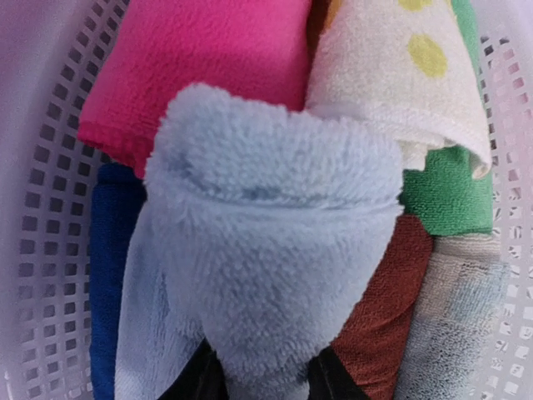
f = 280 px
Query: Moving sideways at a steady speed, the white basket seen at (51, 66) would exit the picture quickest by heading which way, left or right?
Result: Left.
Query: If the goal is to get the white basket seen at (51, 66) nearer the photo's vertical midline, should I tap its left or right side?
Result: Left.
